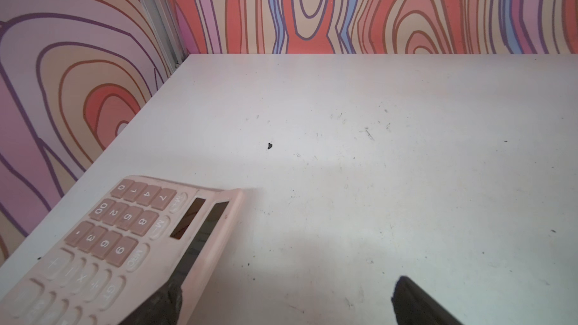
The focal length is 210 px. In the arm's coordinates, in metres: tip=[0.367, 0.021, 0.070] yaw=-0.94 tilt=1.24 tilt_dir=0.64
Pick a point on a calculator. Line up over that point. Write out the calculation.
Calculator: pixel (159, 226)
Where the gripper would land: (287, 324)
Gap right in the picture ≈ -0.093 m
Gap up in the picture ≈ 0.054 m
Picture right, in the arm's axes = (cos(yaw), sin(yaw)) = (cos(-0.94), sin(-0.94)) = (0.590, -0.808)
Picture up, in the arm's axes = (-sin(yaw), cos(yaw)) = (0.808, 0.590)
Move = gap right × picture right + gap up × picture up = -0.093 × (0.590, -0.808) + 0.054 × (0.808, 0.590) = (-0.011, 0.107) m
Goal = tip + move = (0.367, 0.021) + (-0.011, 0.107) = (0.356, 0.128) m
Distance to move = √((-0.011)² + 0.107²) = 0.108 m
Lined up before the move (within 0.02 m)? 0.108 ≥ 0.02, so no
